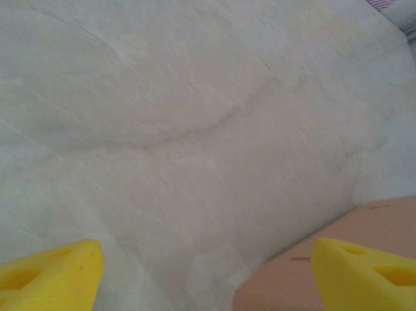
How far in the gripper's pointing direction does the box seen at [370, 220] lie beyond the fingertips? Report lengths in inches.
4.4
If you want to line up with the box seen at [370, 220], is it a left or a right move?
right
